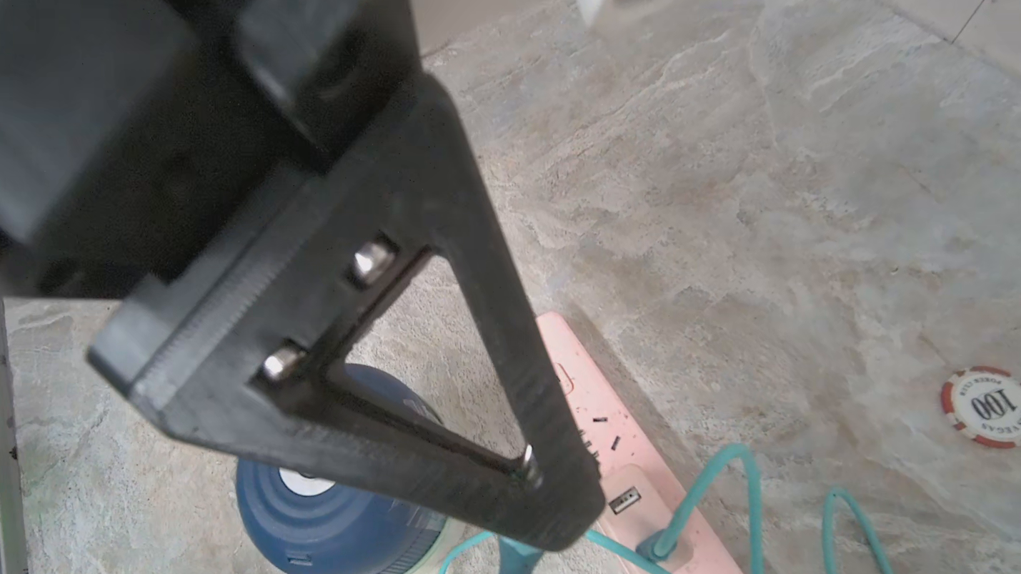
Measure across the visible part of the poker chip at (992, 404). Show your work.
Physical size ≈ 4.0 cm
Opposite edges: (971, 438), (1012, 376)
Apparent size = sqrt((1012 - 971)^2 + (438 - 376)^2) = 74 px
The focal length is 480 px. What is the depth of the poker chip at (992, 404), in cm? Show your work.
Distance from the camera = focal length * physical size / apparent size = 480 * 4.0 / 74 = 25.9 cm
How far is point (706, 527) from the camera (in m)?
0.228
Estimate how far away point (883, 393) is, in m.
0.262
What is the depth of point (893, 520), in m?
0.239
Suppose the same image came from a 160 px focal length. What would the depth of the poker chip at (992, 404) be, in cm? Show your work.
Distance from the camera = focal length * physical size / apparent size = 160 * 4.0 / 74 = 8.6 cm
